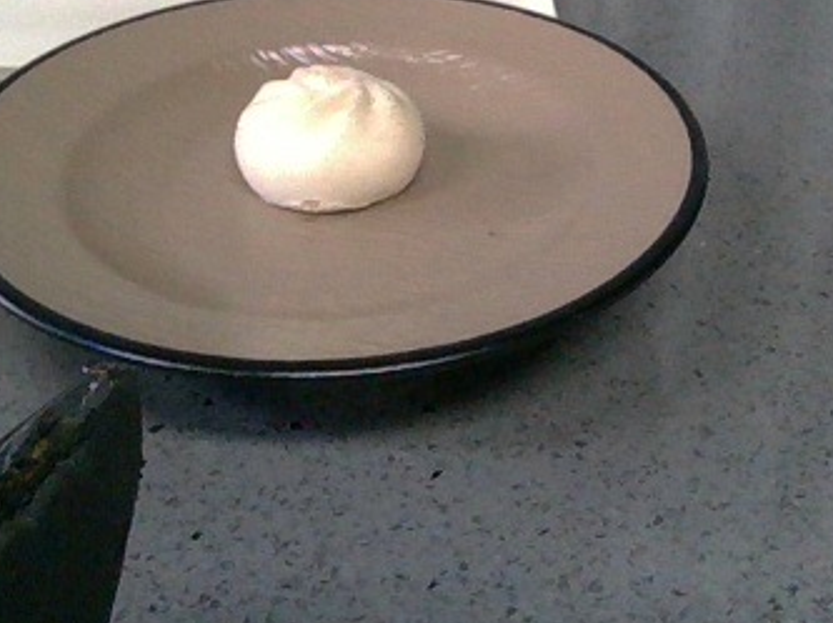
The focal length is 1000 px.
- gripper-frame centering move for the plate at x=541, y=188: Right by 2.3 centimeters, down by 9.3 centimeters
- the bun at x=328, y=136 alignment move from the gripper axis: Left by 4.2 centimeters, down by 6.8 centimeters
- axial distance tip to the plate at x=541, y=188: 19.5 centimeters
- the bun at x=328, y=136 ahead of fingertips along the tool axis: 18.3 centimeters
